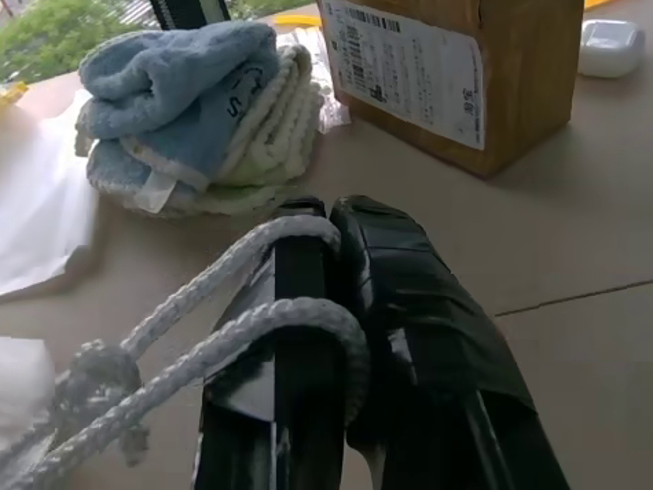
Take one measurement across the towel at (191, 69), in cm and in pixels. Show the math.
Actual size ~ 11.9 cm
Edges: (91, 93), (273, 51)
Size in pixels = sqrt((273 - 91)**2 + (93 - 51)**2) = 187 px
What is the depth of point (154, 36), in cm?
36.5
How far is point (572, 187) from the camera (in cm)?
27.8
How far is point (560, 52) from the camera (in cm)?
26.7
